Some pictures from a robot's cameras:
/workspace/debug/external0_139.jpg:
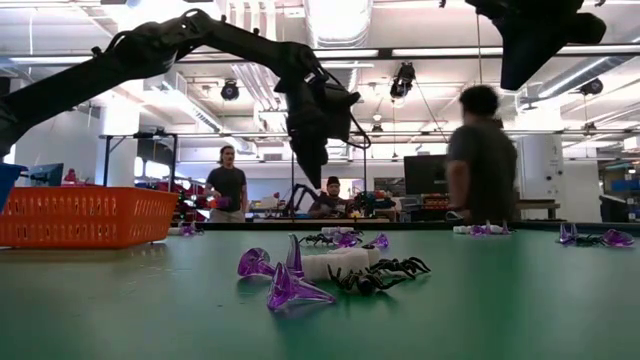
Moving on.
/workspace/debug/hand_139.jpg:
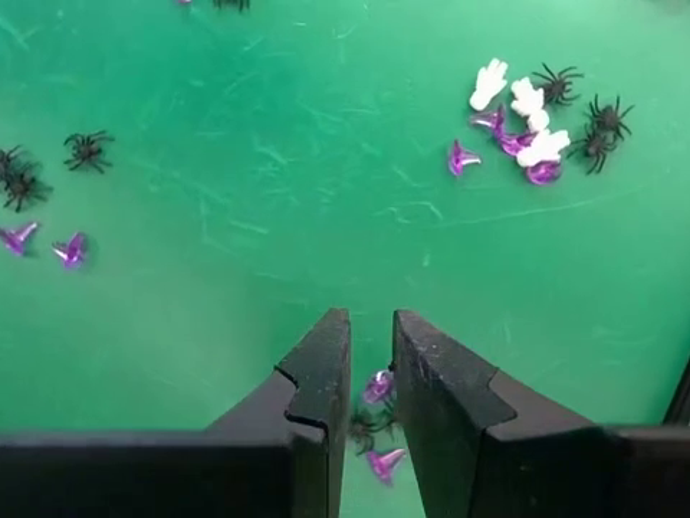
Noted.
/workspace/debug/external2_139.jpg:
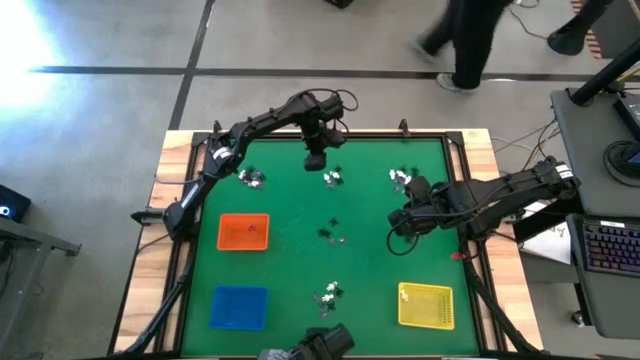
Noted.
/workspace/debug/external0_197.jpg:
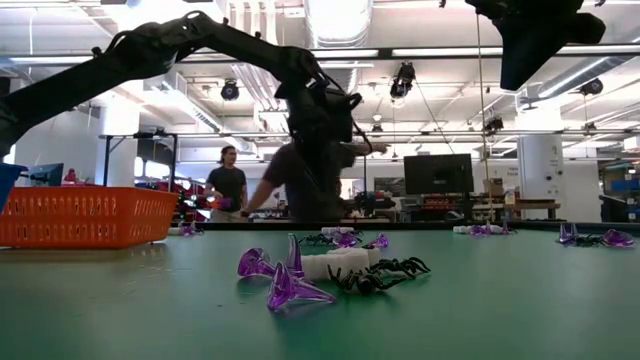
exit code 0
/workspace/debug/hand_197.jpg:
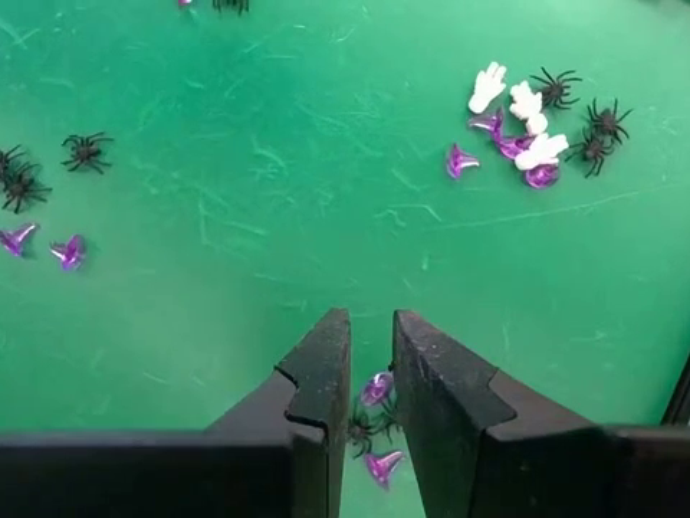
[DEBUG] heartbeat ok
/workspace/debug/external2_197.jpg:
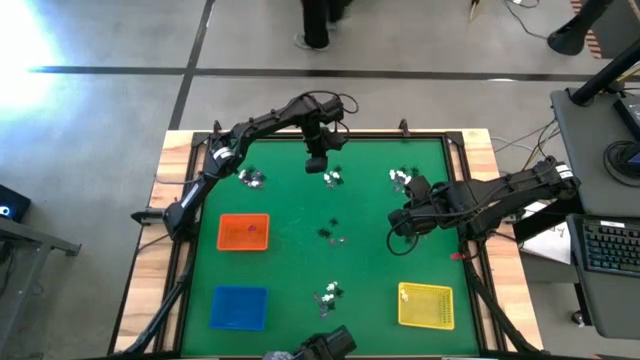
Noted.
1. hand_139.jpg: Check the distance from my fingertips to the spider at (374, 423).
~193 mm.
